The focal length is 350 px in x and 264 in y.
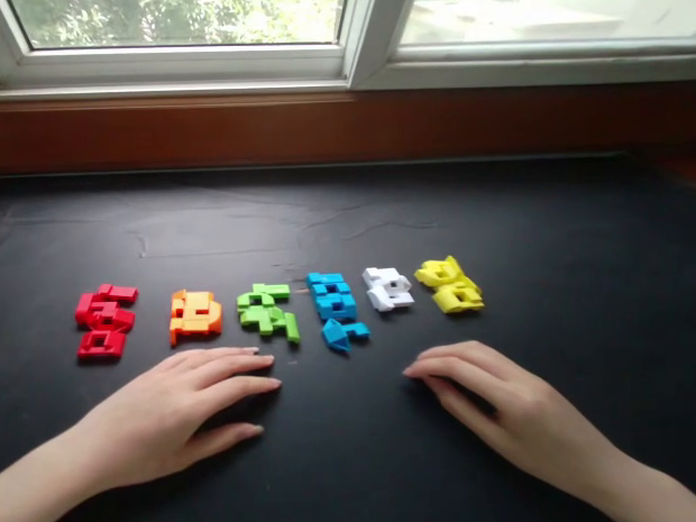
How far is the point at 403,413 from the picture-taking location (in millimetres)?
318

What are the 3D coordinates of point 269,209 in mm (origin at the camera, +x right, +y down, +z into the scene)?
(-106, -95, 472)

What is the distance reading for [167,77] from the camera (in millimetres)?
435

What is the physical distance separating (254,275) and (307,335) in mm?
99

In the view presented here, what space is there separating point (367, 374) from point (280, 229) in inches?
9.15

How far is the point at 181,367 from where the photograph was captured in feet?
0.85

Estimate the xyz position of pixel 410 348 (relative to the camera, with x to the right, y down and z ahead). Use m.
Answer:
(0.050, 0.104, 0.368)

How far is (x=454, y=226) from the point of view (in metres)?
0.51

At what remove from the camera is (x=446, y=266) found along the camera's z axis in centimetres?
44.3

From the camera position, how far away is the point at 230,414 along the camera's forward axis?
265 mm

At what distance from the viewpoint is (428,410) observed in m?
0.33

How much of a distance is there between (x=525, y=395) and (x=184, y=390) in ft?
0.73

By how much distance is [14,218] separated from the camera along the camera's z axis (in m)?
0.36

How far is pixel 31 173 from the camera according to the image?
1.437 ft

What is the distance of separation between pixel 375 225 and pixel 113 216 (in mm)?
350

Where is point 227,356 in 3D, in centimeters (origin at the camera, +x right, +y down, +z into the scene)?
(-9.6, 10.3, 27.9)

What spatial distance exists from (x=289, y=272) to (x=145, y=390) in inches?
8.21

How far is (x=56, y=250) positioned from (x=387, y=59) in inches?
21.38
